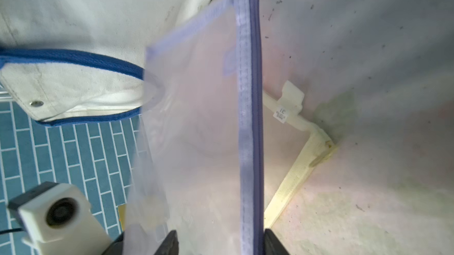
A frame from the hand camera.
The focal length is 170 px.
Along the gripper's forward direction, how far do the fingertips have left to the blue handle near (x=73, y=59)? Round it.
about 13cm
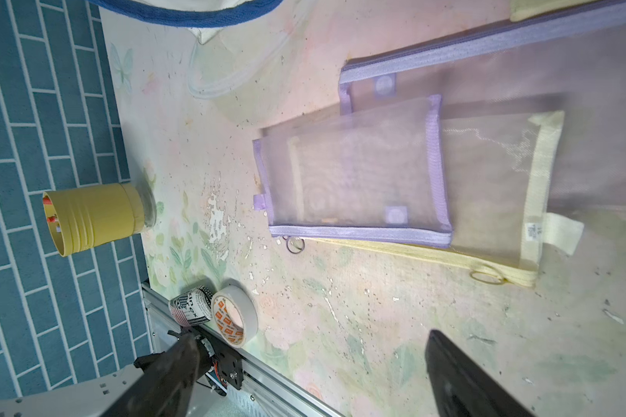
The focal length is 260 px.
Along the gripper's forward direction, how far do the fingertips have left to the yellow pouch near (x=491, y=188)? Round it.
about 12cm
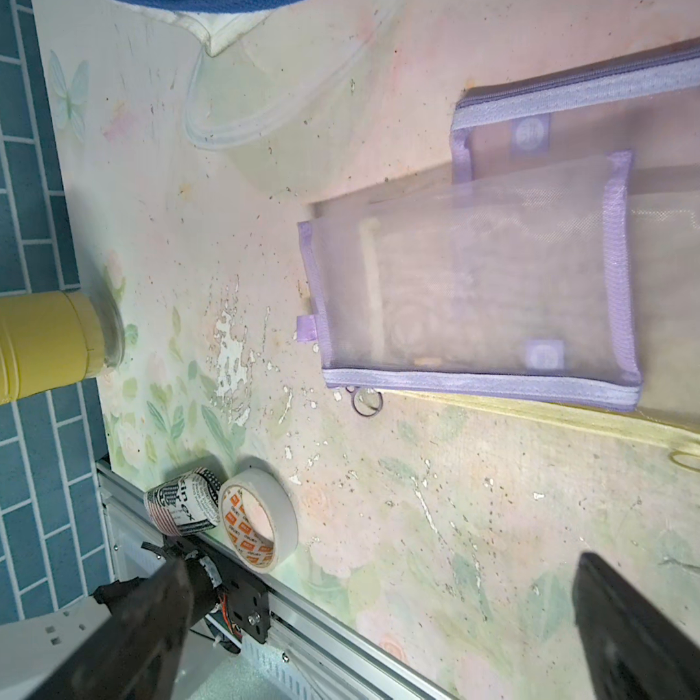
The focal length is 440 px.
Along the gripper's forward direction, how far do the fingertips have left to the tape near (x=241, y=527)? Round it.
about 25cm
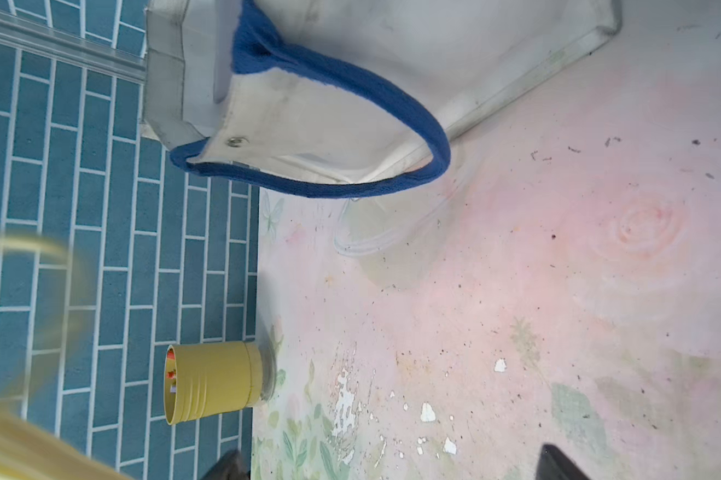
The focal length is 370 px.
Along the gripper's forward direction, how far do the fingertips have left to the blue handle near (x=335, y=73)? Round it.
about 14cm
